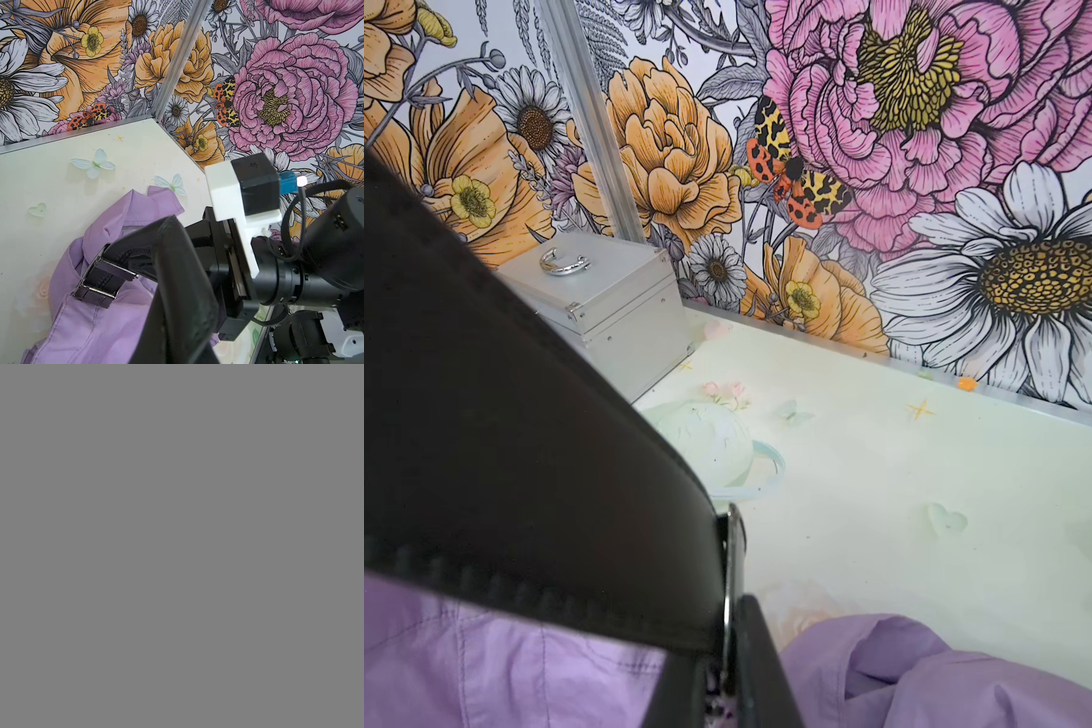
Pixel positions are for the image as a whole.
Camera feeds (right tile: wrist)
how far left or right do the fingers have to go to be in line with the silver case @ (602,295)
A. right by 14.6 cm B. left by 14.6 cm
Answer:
B
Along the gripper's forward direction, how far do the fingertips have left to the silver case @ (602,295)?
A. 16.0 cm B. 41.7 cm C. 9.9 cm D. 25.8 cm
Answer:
B
